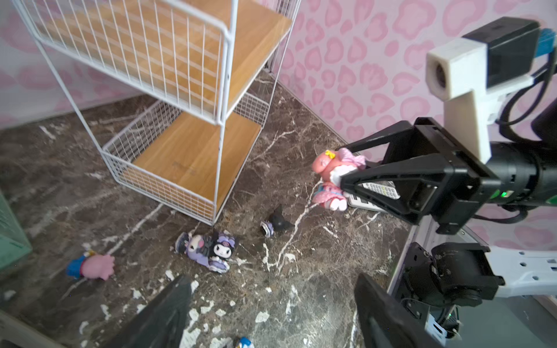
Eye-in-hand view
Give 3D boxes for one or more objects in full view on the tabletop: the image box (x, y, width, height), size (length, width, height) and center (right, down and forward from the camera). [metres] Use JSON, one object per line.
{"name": "small black figurine", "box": [208, 231, 28, 43], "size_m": [0.055, 0.037, 0.036], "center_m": [-0.098, 0.130, 0.334]}
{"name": "purple black figurine", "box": [175, 231, 60, 43], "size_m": [0.092, 0.052, 0.036], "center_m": [-0.125, 0.121, 0.329]}
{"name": "small black figurine", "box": [260, 204, 34, 34], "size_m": [0.059, 0.047, 0.030], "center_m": [-0.009, 0.095, 0.400]}

